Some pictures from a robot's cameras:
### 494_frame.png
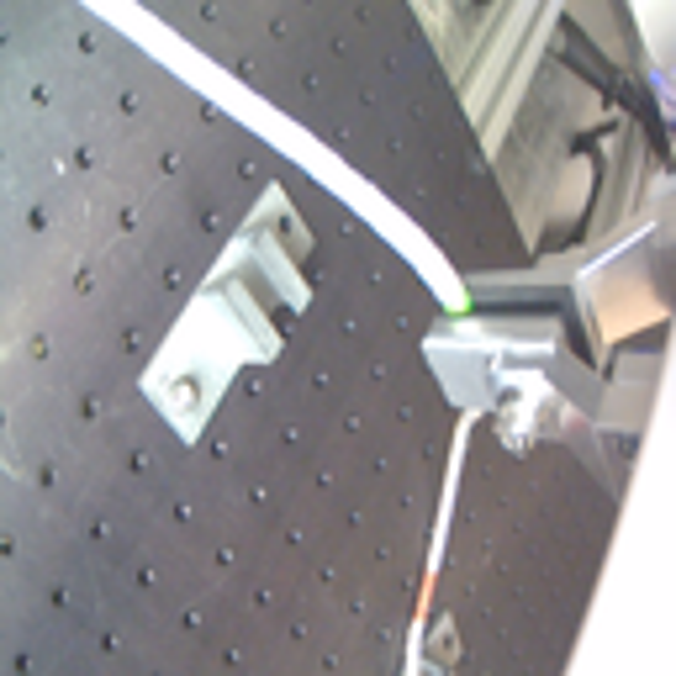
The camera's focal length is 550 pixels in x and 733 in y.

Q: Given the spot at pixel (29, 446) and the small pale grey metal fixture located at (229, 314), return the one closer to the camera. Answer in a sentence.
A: The spot at pixel (29, 446) sits closer.
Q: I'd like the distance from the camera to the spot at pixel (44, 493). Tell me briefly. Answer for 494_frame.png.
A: Approximately 17.5 cm.
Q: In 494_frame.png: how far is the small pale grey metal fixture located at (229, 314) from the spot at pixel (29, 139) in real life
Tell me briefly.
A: ~8.8 cm
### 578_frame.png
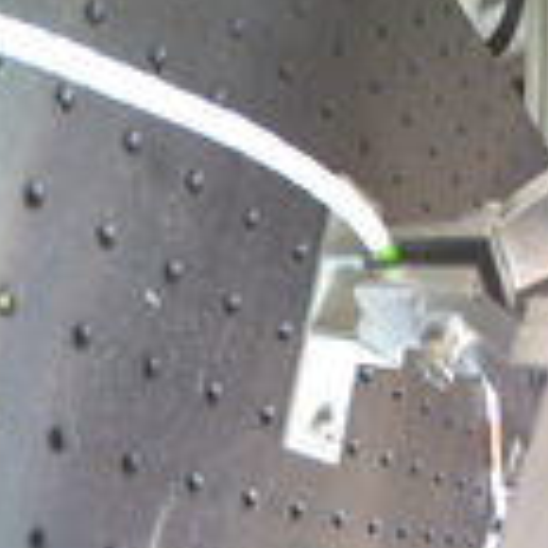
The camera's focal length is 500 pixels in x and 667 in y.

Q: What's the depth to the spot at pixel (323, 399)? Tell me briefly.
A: Approximately 18.9 cm.
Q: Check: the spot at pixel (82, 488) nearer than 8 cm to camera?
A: no
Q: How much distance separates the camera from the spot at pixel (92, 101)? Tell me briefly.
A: Somewhere near 13.8 cm.
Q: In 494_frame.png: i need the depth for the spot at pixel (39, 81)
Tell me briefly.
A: Depth: 17.3 cm.
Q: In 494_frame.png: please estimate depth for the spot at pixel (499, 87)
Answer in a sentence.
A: The depth is 42.8 cm.
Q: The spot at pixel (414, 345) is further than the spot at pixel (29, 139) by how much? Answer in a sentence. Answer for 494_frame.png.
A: My estimate is 11.2 cm.
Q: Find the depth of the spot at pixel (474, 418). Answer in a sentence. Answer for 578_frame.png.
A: I'd estimate 26.4 cm.
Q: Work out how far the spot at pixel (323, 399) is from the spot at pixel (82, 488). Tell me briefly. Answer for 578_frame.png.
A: Estimated: 9.4 cm.
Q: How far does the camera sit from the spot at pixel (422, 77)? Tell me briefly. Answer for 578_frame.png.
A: 23.9 cm.
